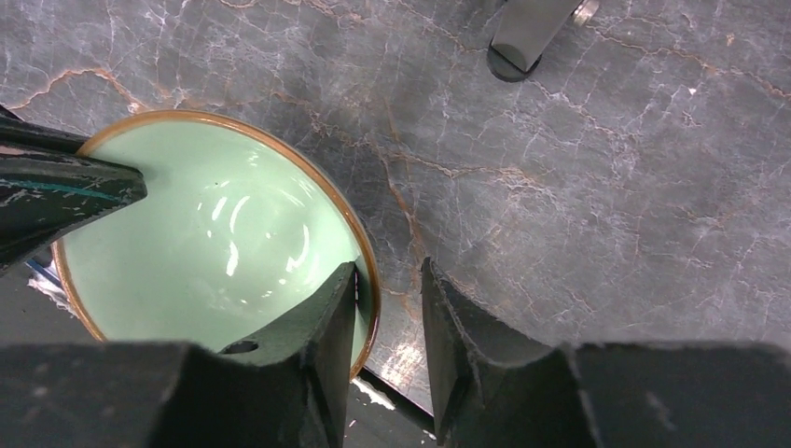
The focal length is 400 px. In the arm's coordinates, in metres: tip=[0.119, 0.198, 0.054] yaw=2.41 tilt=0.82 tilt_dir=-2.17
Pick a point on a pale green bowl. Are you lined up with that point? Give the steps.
Pale green bowl: at (196, 263)
Where the gripper would land if it went straight down: (404, 251)
Error right in the image ≈ -0.085 m
Error up in the image ≈ -0.001 m
Image right, in the arm's axes = (cos(yaw), sin(yaw)) = (cos(2.41), sin(2.41)) = (-0.744, 0.668)
Image up, in the arm's axes = (-sin(yaw), cos(yaw)) = (-0.668, -0.744)
Move = error right · image right + error up · image up = -0.085 · (-0.744, 0.668) + (-0.001) · (-0.668, -0.744) = (0.064, -0.056) m
Goal = tip + move = (0.119, 0.198) + (0.064, -0.056) = (0.183, 0.142) m
Length of the move = √(0.064² + (-0.056)²) = 0.085 m
Lined up (within 0.02 m)? 0.085 ≥ 0.02, so no
